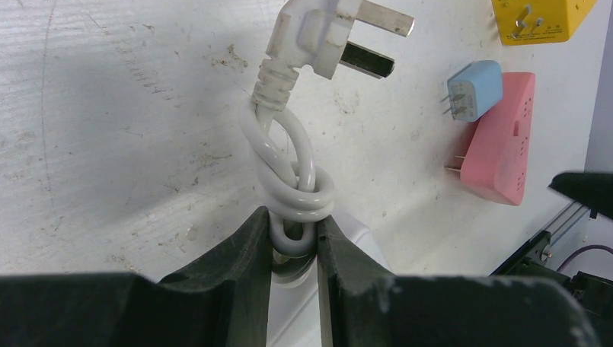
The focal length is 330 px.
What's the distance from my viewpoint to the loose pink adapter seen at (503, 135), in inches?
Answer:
From the viewpoint of this photo, the loose pink adapter seen at (503, 135) is 12.0 inches away.
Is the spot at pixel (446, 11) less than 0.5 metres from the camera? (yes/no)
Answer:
Yes.
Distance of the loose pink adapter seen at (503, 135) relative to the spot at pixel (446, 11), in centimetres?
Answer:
The direct distance between the spot at pixel (446, 11) and the loose pink adapter seen at (503, 135) works out to 12.4 centimetres.
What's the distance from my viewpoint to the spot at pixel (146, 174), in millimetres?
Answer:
The camera is separated from the spot at pixel (146, 174) by 178 millimetres.
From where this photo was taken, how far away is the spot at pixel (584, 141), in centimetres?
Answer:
Looking through the camera, the spot at pixel (584, 141) is about 54.7 centimetres away.
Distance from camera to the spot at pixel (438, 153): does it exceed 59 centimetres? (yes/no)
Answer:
No.
